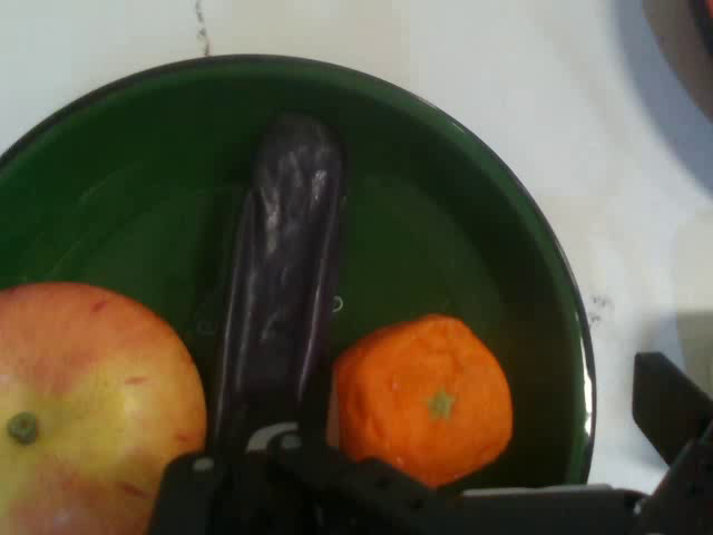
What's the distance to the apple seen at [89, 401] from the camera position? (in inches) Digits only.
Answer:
6.6
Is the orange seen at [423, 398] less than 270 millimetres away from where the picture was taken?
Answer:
yes
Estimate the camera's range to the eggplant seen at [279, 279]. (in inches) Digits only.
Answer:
8.5
